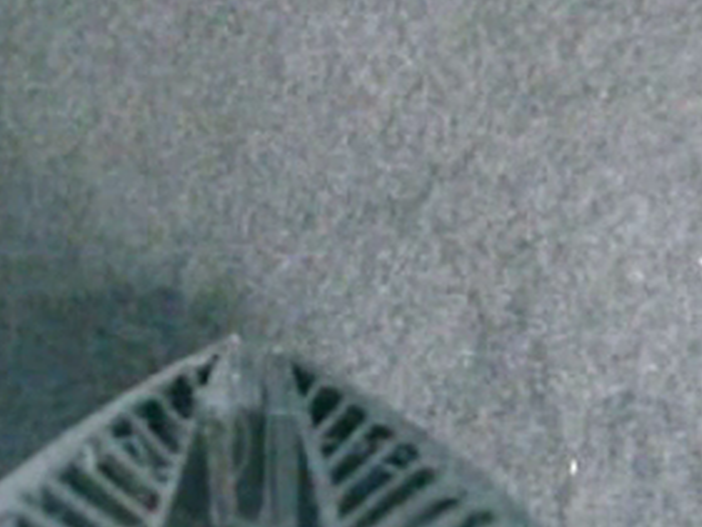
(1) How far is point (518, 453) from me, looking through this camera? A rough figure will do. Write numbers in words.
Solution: fourteen centimetres
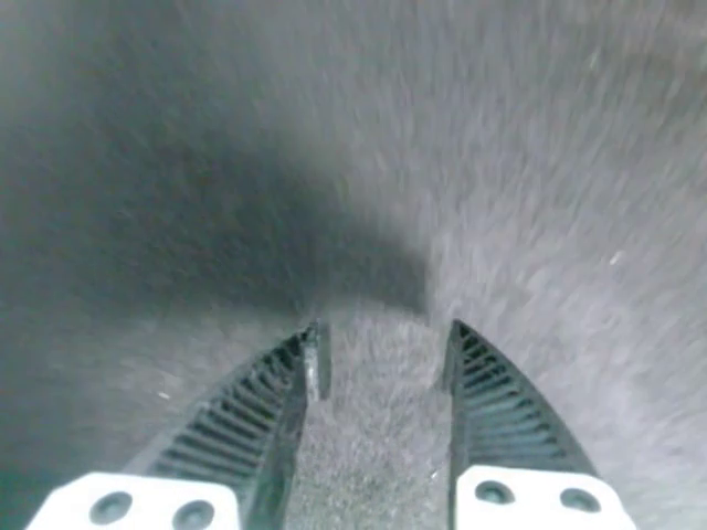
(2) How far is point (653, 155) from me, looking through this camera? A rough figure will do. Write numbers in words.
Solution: fourteen centimetres
